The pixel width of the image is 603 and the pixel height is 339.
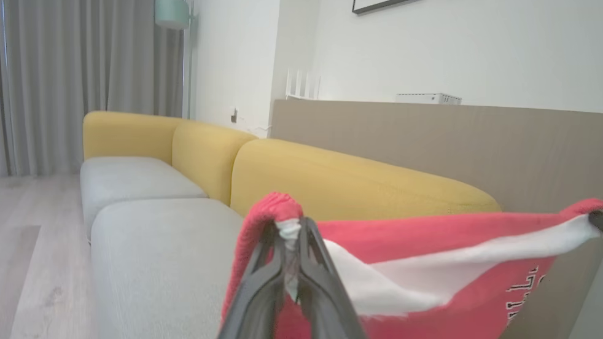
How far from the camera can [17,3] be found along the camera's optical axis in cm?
245.6

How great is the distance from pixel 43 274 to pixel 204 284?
1.049 meters

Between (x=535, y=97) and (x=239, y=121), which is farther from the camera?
(x=239, y=121)

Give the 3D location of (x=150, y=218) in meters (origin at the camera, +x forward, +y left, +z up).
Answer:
(1.072, 0.557, -0.182)

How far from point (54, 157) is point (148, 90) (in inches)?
44.56

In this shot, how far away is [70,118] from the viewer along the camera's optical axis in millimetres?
2809

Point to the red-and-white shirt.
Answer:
[436, 317]

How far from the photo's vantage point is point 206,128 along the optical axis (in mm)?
1985

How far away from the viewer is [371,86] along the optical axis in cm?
159.9

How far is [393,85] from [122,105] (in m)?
2.773

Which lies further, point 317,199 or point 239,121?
point 239,121

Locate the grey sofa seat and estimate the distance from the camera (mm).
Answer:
(159,262), 776 mm

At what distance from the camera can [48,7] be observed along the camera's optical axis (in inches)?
102.14

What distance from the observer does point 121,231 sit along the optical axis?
0.971 m

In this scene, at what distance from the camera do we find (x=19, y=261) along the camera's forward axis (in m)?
1.266

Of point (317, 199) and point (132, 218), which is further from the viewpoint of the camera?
point (132, 218)

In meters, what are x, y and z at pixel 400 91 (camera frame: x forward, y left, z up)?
(1.469, -0.462, 0.361)

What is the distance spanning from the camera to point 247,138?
1624 millimetres

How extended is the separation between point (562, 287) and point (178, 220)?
3.851 ft
